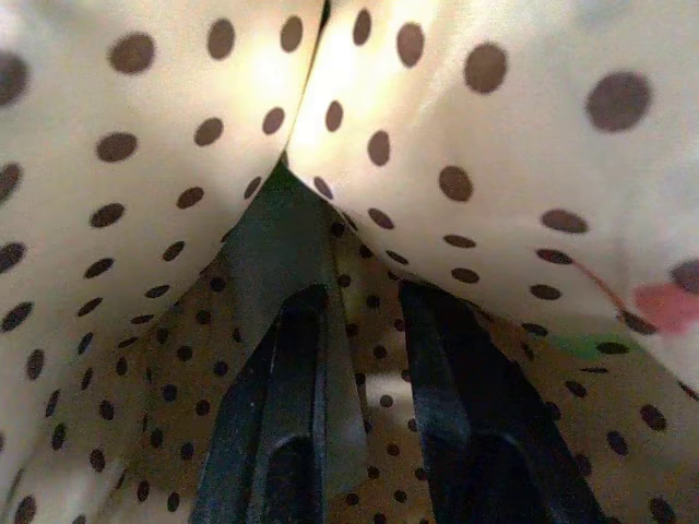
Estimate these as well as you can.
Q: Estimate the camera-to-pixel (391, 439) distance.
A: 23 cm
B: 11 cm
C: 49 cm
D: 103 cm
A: B
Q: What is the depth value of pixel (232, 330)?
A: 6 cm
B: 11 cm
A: B
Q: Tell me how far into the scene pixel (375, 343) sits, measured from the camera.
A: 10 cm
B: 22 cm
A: A
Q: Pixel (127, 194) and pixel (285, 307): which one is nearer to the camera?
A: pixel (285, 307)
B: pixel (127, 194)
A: B
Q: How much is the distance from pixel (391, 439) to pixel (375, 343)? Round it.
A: 3 cm
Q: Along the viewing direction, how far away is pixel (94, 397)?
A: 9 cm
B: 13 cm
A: A
